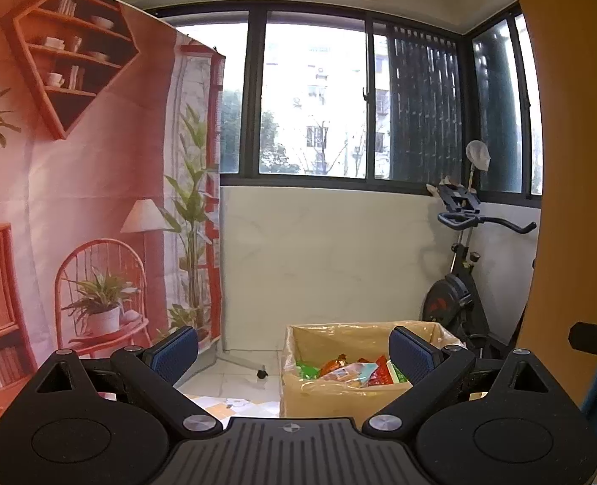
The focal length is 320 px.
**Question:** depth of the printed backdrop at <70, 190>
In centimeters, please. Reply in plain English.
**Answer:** Close to 78.8cm.

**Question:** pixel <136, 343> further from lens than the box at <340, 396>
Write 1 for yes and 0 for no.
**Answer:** 1

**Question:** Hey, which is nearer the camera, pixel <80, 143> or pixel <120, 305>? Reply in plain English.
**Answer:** Pixel <80, 143> is the nearer one.

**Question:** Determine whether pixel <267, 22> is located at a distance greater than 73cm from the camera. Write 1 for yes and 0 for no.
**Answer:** 1

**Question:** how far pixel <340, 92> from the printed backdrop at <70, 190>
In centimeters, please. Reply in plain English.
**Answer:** Just about 166.8cm.

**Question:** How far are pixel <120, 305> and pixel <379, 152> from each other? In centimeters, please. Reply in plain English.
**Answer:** Roughly 171.2cm.

